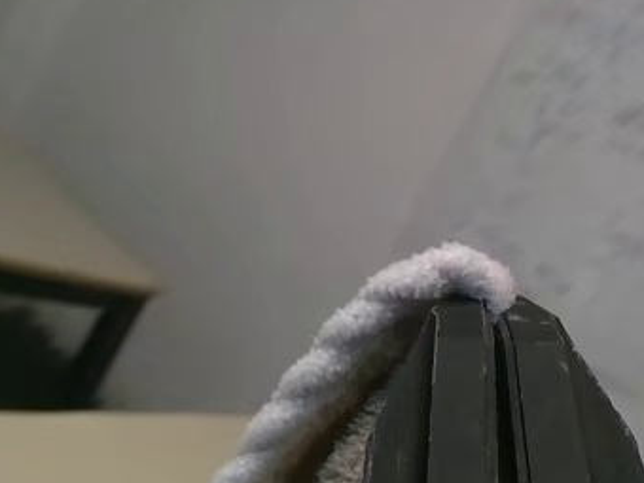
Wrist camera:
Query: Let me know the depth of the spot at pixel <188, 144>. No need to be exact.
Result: 6 feet.
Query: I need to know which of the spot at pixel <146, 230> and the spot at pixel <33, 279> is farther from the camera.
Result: Looks like the spot at pixel <146, 230>.
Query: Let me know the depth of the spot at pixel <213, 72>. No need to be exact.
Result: Depth: 6 feet.
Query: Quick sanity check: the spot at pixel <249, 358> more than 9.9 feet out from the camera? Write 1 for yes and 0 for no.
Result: 0
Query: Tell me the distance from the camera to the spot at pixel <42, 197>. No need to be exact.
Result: Maybe 5 feet.
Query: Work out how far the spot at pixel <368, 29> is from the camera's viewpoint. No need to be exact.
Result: It's roughly 5 feet from the lens.
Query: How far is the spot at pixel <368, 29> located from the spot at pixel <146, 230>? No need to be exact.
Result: Best guess: 2 feet.
